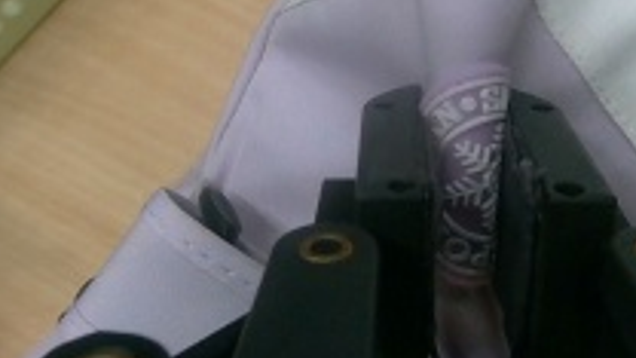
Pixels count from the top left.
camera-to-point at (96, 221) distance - 31 cm
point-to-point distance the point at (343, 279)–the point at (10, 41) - 35 cm
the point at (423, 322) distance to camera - 8 cm
